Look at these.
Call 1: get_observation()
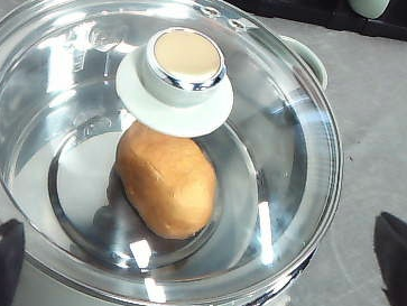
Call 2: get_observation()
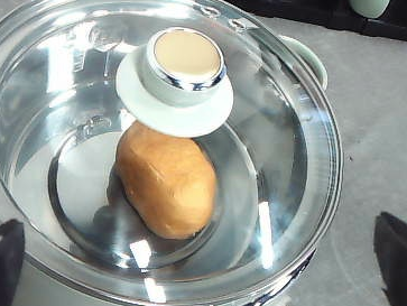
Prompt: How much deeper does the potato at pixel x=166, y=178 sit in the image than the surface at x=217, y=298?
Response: 0.070 metres

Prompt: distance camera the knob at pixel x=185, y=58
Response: 0.279 metres

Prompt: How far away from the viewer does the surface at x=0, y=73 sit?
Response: 0.323 metres

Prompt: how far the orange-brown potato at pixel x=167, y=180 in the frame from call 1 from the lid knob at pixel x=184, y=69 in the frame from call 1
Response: 0.100 metres

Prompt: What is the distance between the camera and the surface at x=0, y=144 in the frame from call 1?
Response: 0.322 metres

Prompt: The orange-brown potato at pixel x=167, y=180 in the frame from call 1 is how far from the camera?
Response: 0.350 metres

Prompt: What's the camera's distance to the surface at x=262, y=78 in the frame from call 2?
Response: 0.393 metres

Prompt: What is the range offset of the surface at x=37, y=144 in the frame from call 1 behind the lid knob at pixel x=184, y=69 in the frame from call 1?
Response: 0.114 metres

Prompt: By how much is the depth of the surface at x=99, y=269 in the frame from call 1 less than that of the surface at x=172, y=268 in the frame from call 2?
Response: 0.116 metres

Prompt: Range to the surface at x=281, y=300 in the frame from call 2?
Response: 0.320 metres

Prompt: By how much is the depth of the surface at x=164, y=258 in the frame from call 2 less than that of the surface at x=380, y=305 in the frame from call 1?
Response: 0.067 metres

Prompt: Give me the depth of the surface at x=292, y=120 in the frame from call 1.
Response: 0.382 metres

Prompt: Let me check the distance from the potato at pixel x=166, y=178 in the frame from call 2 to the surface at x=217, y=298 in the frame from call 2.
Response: 0.098 metres

